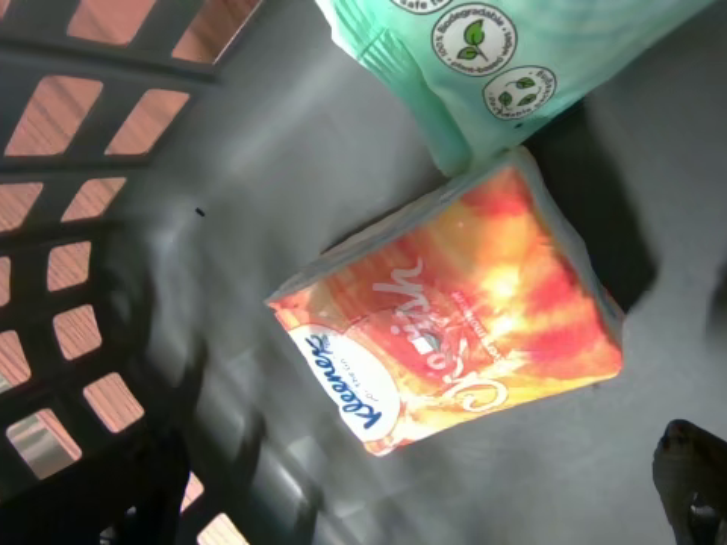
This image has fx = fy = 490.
The gripper stays where it is. In which sideways direction in the picture should the basket near column 21, row 197 be moved to line up with it?
Answer: right
Is your hand currently to the right of the pale green packet near column 506, row 61?
Answer: No
If the orange Kleenex tissue pack near column 452, row 309 stays put, which way does the basket near column 21, row 197 go to reach it, right or left?
Answer: right
When the basket near column 21, row 197 is moved to the pale green packet near column 506, row 61, is the motion up or down in the image?
Answer: up
To get the orange Kleenex tissue pack near column 452, row 309 to the pale green packet near column 506, row 61, which way does it have to go in the frame: down or up?
Answer: up
